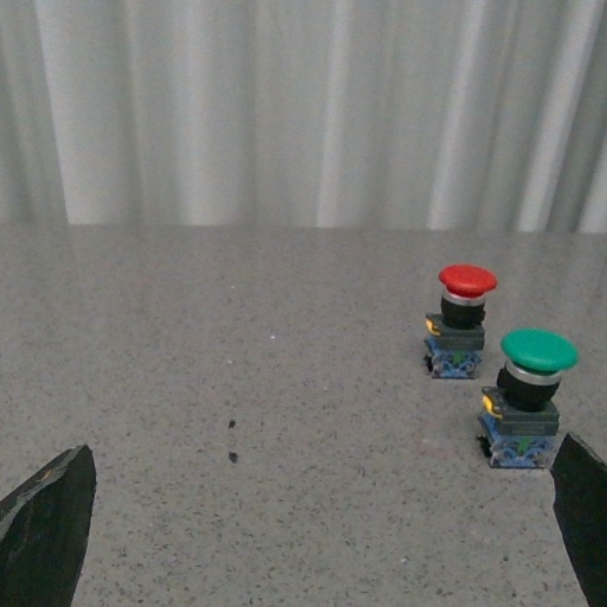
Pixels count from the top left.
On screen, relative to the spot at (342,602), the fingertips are higher.
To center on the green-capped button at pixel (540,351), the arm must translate right.
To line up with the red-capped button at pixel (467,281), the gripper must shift right.
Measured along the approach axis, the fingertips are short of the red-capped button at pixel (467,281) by 26 centimeters.
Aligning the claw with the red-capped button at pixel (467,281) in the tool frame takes 13 centimeters right and 8 centimeters down.
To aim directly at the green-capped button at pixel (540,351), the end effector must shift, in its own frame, down.
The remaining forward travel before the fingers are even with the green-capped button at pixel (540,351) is 17 centimeters.
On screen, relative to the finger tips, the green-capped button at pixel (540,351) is higher.
